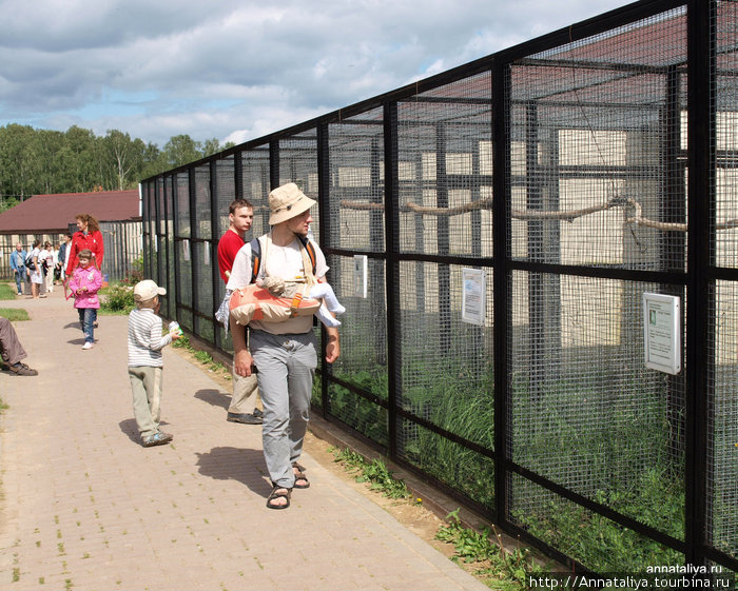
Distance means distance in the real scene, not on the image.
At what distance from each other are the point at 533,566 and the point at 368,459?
7.17 ft

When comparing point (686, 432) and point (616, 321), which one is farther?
point (616, 321)

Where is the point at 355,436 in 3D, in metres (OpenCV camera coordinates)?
(-0.10, 1.12, 6.57)

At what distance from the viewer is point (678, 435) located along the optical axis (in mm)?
3865

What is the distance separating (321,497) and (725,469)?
2.88m

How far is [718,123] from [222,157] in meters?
8.20

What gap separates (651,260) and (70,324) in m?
14.2

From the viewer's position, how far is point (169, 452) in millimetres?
6613

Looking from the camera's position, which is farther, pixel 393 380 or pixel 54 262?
pixel 54 262

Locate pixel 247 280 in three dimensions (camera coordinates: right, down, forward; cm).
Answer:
(-76, -9, 520)

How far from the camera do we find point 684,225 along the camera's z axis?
3.15 m

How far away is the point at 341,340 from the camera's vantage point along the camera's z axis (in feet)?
23.0

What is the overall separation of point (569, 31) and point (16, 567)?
378 cm

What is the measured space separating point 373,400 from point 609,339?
2.52 meters

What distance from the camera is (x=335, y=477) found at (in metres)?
5.89

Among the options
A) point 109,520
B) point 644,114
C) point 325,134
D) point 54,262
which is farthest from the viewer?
point 54,262

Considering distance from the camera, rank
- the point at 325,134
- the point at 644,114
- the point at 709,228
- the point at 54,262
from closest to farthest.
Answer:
the point at 709,228
the point at 644,114
the point at 325,134
the point at 54,262

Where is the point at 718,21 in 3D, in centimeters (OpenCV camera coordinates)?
(121, -95, 288)

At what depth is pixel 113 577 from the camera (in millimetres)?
4133

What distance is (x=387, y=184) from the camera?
221 inches

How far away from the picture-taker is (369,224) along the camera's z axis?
614 centimetres

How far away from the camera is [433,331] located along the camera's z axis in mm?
5297
